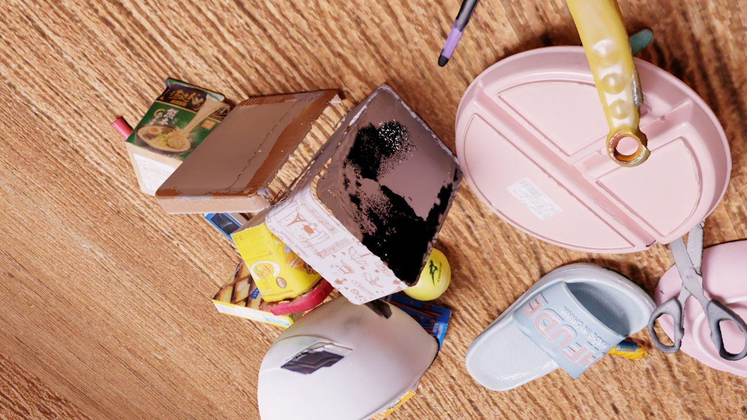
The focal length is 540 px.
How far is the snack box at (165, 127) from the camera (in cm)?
63.6
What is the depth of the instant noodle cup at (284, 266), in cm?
70.2
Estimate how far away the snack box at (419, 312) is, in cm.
75.5
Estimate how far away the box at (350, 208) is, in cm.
51.6
